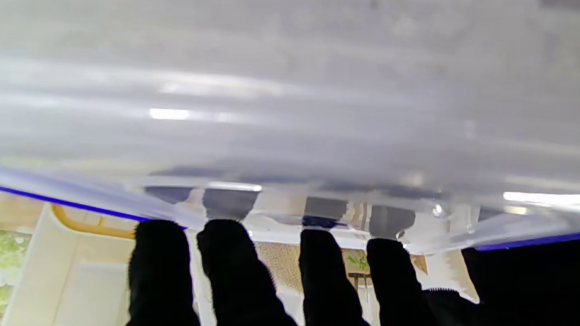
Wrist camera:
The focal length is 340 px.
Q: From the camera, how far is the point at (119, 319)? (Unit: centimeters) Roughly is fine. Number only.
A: 50
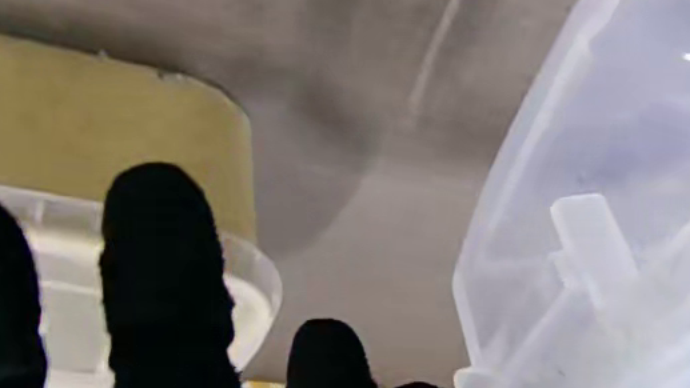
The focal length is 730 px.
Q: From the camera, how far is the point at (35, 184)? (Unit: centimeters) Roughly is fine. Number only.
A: 16
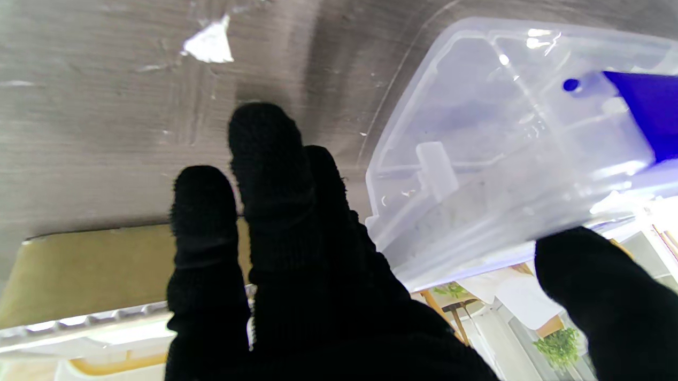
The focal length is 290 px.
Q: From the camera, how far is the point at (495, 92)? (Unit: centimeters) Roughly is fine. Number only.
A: 14
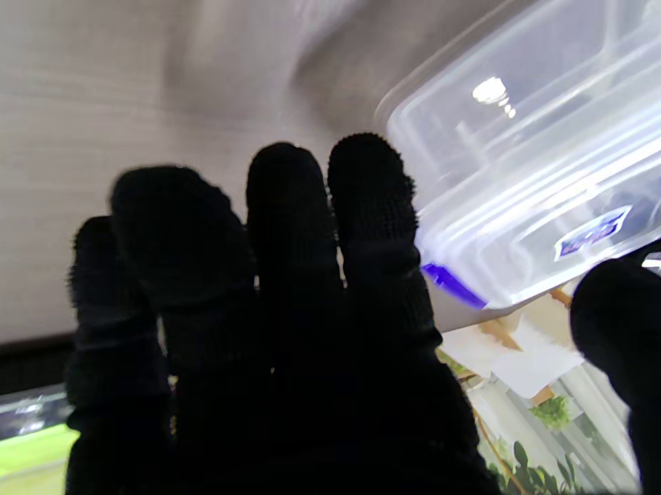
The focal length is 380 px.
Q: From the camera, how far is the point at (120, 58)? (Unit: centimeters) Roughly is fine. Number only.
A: 11
